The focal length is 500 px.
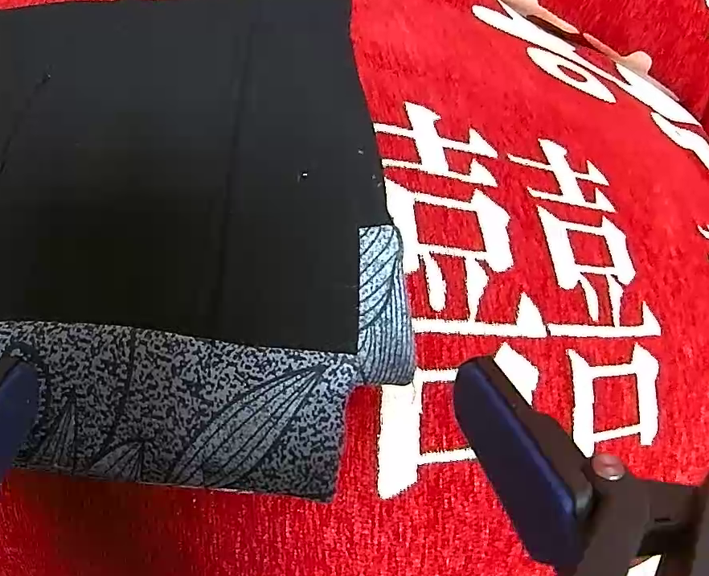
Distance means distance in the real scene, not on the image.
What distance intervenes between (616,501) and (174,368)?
103 millimetres

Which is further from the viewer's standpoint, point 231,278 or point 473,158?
point 473,158

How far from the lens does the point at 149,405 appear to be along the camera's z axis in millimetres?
116

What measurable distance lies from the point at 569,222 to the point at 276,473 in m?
0.24

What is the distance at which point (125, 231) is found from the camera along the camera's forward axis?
0.428 feet

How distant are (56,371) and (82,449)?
2.3 centimetres

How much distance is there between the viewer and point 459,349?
0.718 ft

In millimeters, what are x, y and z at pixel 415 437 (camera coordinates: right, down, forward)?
(27, 62, 200)

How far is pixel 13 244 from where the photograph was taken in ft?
0.39

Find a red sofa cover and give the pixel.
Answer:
(536, 235)

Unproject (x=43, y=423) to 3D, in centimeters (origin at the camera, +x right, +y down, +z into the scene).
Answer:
(-7.9, 3.9, 11.0)

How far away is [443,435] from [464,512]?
0.122 ft

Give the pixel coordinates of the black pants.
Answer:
(63, 170)

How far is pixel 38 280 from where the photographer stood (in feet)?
0.39

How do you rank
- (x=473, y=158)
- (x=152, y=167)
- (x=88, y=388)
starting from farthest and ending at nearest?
(x=473, y=158) → (x=152, y=167) → (x=88, y=388)

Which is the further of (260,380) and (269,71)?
(269,71)

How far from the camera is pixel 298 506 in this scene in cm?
17.8

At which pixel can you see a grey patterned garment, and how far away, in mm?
[135, 396], 116 mm

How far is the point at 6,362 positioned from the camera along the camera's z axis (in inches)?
3.44

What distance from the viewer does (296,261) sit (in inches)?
5.53
